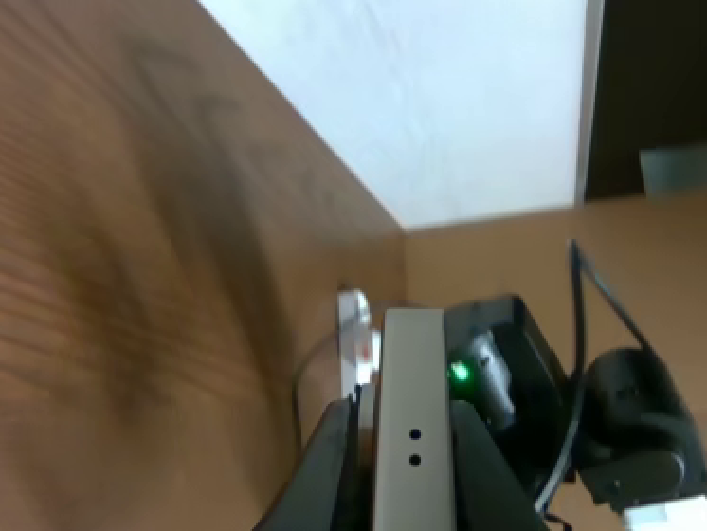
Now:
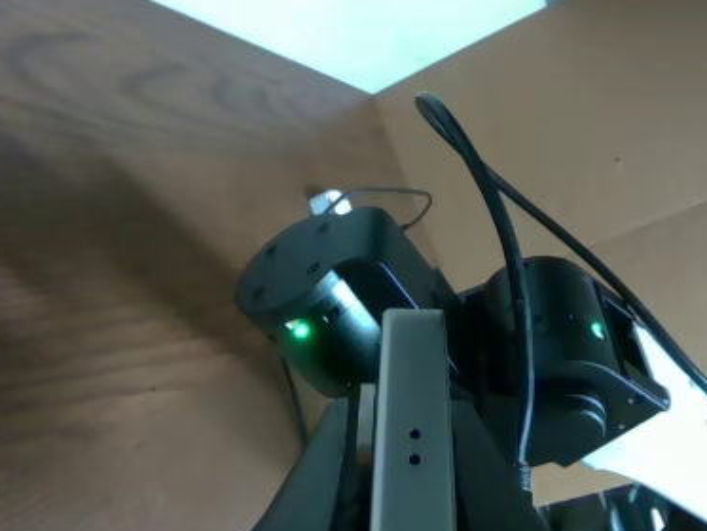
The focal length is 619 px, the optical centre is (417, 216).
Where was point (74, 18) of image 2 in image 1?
[240, 93]
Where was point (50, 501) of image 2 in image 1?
[121, 434]
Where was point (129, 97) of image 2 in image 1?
[253, 162]
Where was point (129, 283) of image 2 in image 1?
[213, 298]
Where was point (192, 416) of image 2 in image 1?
[217, 424]
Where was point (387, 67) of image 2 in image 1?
[428, 211]
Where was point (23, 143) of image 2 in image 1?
[187, 167]
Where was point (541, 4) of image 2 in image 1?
[569, 203]
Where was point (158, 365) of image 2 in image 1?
[210, 370]
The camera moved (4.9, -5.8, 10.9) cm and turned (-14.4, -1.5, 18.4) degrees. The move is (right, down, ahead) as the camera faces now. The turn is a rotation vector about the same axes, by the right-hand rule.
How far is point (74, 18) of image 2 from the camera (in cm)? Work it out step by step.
In image 1: (240, 93)
Lens distortion: small
Corrected for the turn = (240, 93) rotated by (14.4, 1.5, -18.4) degrees = (187, -10)
Parallax in x = 187 - 74 = 113 px
Pixels from centre = 187 - 417 = -230 px
Depth = (focal length * move right - pixels from centre * move ahead) / parallax = (619 * 4.9 - (-230) * 10.9) / 113 = (3033.1 - (-2507)) / 113 = 5540.1 / 113 = 49.0 cm
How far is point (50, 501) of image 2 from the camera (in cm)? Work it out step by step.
In image 1: (121, 434)
Lens distortion: small
Corrected for the turn = (121, 434) rotated by (14.4, 1.5, -18.4) degrees = (213, 343)
Parallax in x = 213 - 50 = 163 px
Pixels from centre = 213 - 417 = -204 px
Depth = (focal length * move right - pixels from centre * move ahead) / parallax = (619 * 4.9 - (-204) * 10.9) / 163 = (3033.1 - (-2223.6)) / 163 = 5256.7 / 163 = 32.2 cm
